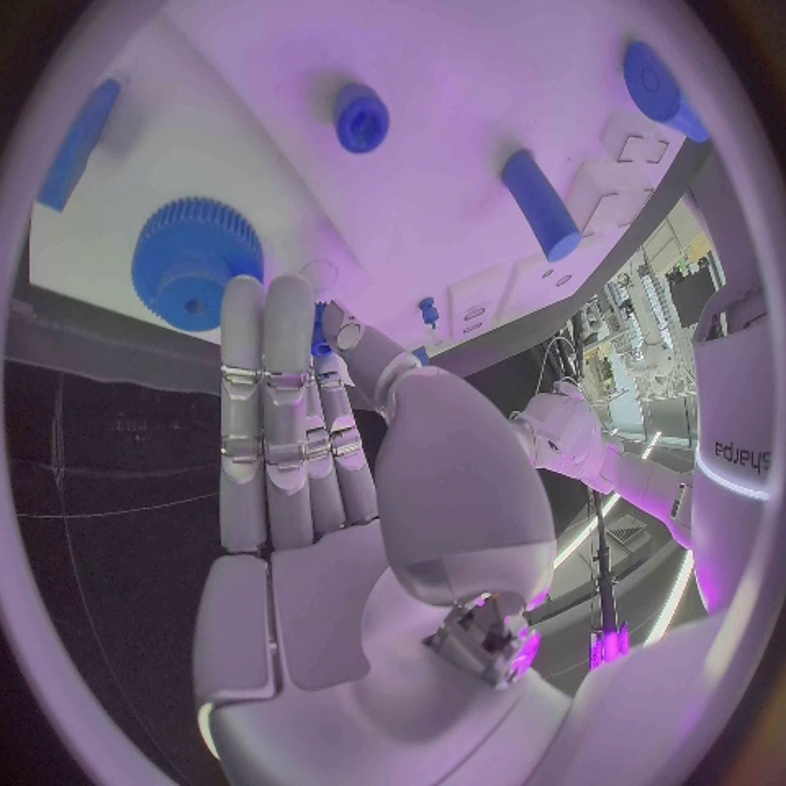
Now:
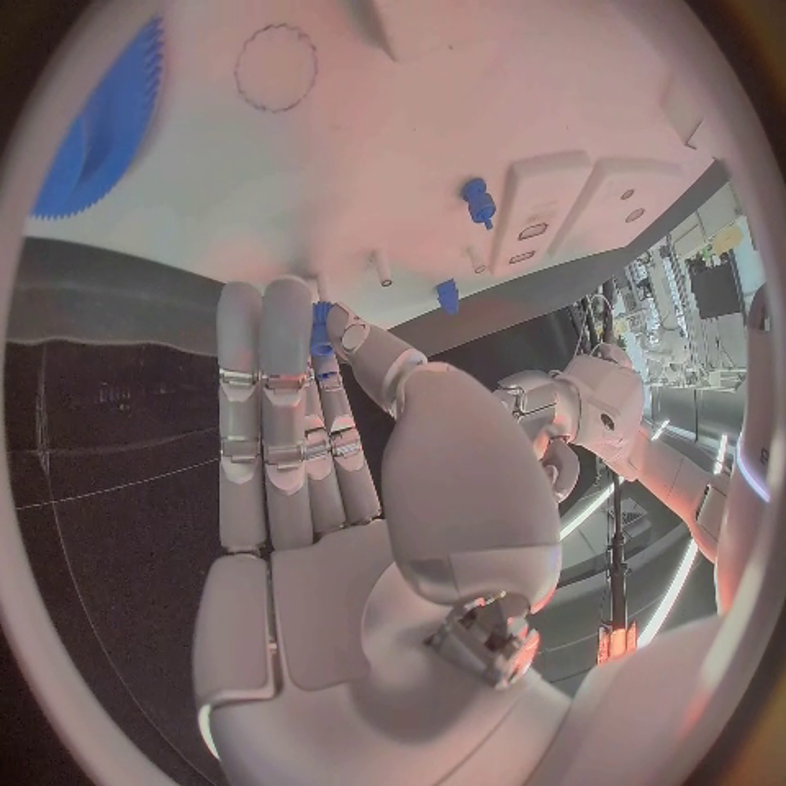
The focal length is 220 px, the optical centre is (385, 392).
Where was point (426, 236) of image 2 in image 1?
[398, 329]
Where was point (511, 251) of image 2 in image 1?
[462, 327]
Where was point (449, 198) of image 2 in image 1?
[411, 310]
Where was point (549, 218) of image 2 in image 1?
[484, 305]
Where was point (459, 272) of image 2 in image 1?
[426, 343]
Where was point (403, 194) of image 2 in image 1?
[382, 313]
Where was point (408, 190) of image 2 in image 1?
[385, 311]
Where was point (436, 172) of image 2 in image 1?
[400, 301]
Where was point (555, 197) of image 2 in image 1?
[485, 293]
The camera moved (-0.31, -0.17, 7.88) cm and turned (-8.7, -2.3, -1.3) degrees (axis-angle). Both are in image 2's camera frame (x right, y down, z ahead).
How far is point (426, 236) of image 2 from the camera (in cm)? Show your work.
In image 1: (398, 329)
Lens distortion: too large to triangulate
Depth ≈ 12.7 cm
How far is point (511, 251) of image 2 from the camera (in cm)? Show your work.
In image 1: (462, 327)
Lens distortion: too large to triangulate
Depth ≈ 14.9 cm
